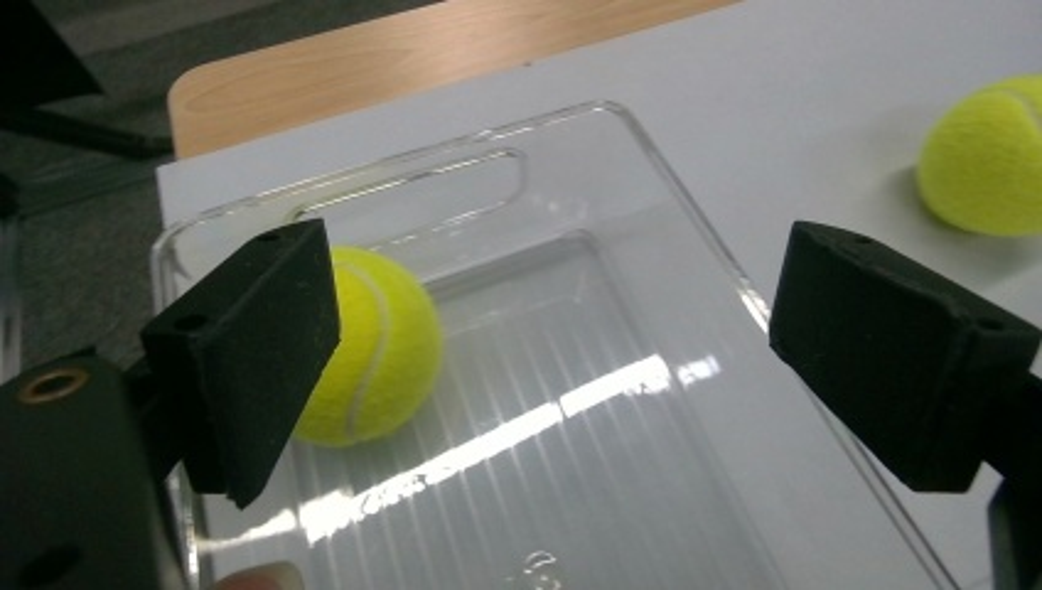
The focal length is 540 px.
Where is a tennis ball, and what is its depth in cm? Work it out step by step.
Pixel: (377, 377)
Opposite edges: (358, 442), (394, 264)
Apparent size = sqrt((394 - 358)^2 + (442 - 264)^2) = 182 px
Actual size: about 6.0 cm
Depth = focal length * actual size / apparent size = 540 * 6.0 / 182 = 17.8 cm
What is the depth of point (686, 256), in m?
0.240
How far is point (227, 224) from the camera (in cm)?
17.5
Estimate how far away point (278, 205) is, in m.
0.173
